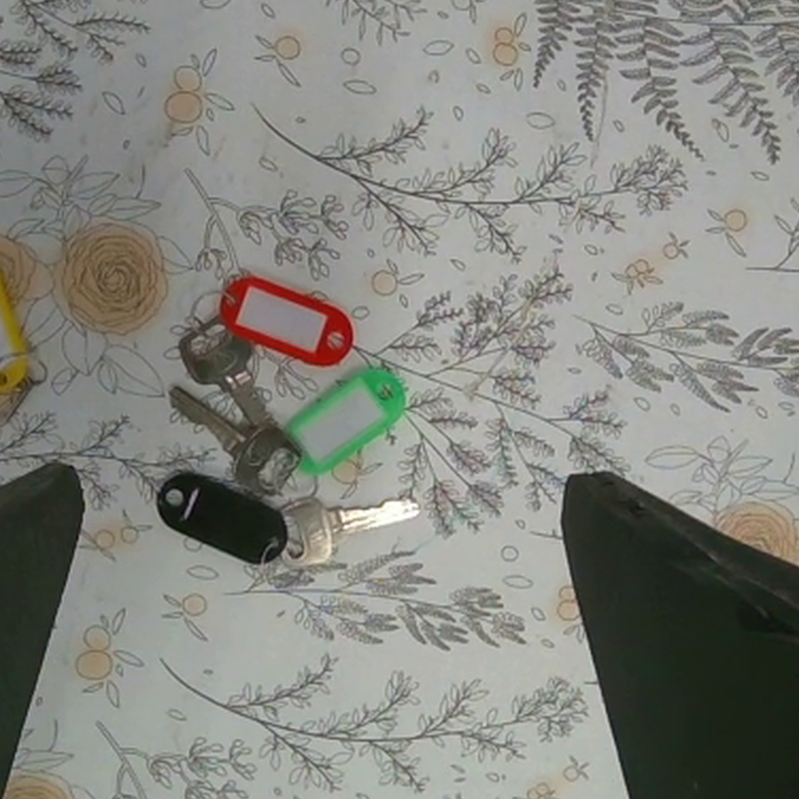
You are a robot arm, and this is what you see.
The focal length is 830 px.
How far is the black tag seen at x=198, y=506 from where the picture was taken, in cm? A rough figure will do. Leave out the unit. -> 29
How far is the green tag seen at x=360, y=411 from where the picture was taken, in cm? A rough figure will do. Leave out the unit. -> 30
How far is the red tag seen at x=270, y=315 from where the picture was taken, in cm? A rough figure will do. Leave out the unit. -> 29
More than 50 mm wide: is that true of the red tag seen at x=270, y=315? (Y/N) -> N.
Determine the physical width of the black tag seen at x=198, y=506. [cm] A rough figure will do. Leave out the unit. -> 2
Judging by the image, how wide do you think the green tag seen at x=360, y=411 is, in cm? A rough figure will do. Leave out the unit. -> 2
